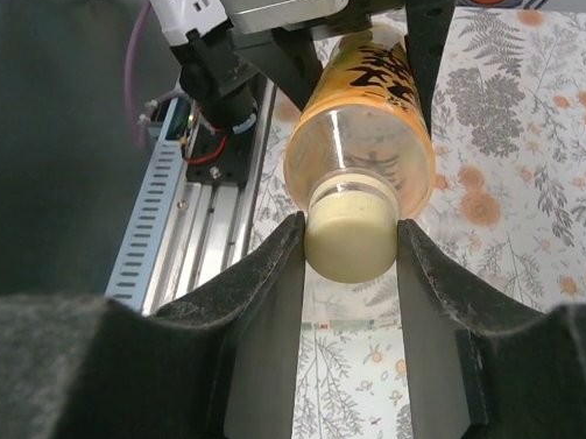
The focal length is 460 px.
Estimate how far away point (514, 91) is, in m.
0.626
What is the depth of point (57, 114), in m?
0.583
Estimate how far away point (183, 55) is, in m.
0.454
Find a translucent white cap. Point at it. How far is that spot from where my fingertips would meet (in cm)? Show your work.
Where the fingertips would meet: at (352, 228), depth: about 14.9 cm
Translucent white cap: at (353, 211), depth: about 13.9 cm
Forward = object depth - fingertip depth = 13.9 - 14.9 = -1.0 cm
Right of the fingertips: about 0.1 cm
Down from the fingertips: about -0.6 cm
Total distance = sqrt(forward^2 + right^2 + down^2) = sqrt((-1.0)^2 + 0.1^2 + (-0.6)^2) = 1.2 cm
